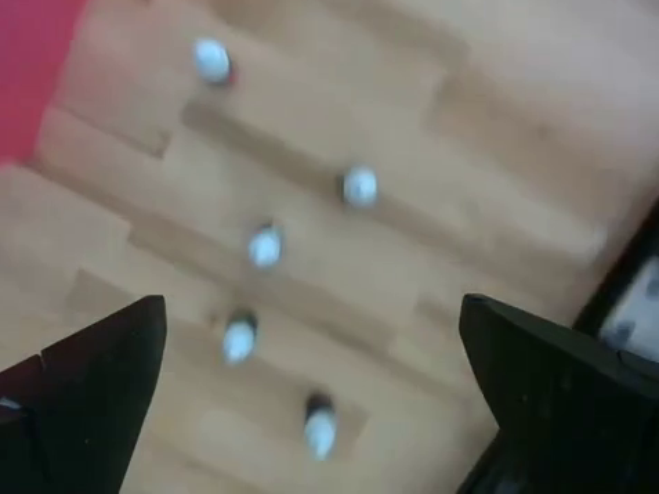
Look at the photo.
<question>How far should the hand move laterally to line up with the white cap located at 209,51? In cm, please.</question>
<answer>The sideways correction needed to align the end effector with the white cap located at 209,51 is 4.7cm left.</answer>
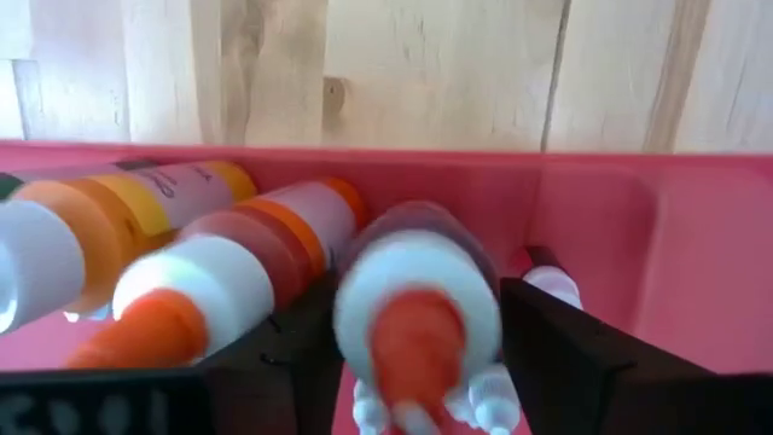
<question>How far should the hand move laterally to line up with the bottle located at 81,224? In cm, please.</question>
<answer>The sideways correction needed to align the end effector with the bottle located at 81,224 is 8.2cm left.</answer>
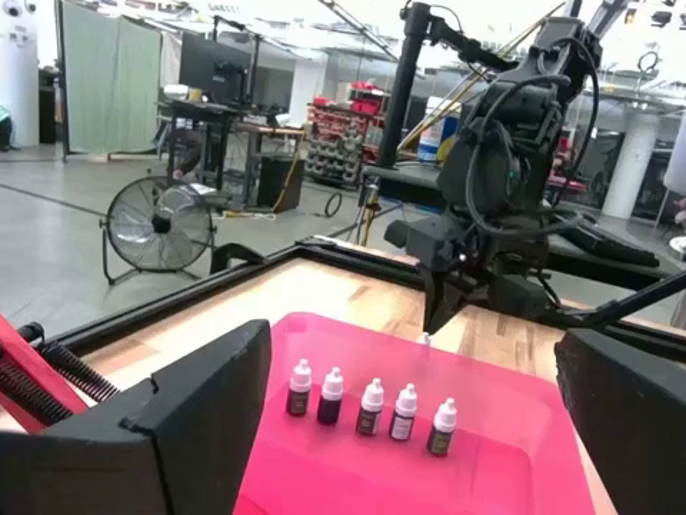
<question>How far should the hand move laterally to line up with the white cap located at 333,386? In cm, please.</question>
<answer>The sideways correction needed to align the end effector with the white cap located at 333,386 is 5.1cm left.</answer>
